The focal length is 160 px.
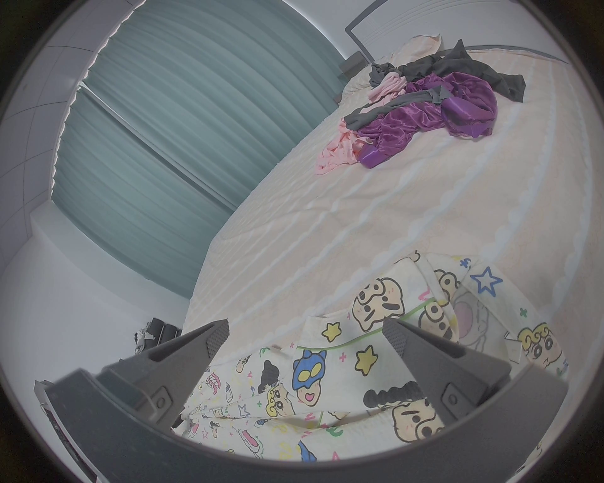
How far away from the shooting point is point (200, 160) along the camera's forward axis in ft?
3.932

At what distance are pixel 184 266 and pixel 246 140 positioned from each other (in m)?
1.649

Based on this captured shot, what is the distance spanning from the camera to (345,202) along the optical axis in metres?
0.286

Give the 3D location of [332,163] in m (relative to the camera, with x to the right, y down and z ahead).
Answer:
(0.082, -0.207, 0.402)

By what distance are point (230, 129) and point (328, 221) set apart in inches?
55.01

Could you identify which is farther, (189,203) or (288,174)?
(189,203)

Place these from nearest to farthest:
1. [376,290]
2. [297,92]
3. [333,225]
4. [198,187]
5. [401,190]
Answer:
[376,290], [401,190], [333,225], [297,92], [198,187]

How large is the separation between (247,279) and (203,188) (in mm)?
1361

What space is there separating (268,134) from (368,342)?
5.070 feet

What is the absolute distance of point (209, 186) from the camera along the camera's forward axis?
1.340m

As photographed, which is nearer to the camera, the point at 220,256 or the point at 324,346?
the point at 324,346

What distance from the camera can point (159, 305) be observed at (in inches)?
63.54

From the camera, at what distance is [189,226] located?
1.533m

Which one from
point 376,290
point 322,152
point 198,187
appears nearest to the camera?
point 376,290

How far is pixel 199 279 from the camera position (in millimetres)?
890

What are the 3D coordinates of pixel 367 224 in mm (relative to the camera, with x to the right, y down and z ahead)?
(93, -24, 222)

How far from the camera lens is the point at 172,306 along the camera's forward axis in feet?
5.786

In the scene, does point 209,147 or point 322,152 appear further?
point 209,147

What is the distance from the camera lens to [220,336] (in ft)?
0.262

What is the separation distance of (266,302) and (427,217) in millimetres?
286

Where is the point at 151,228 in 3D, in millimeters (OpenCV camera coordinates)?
(-1666, -149, 1400)

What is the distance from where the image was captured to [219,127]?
110.3cm

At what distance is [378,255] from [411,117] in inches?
10.94
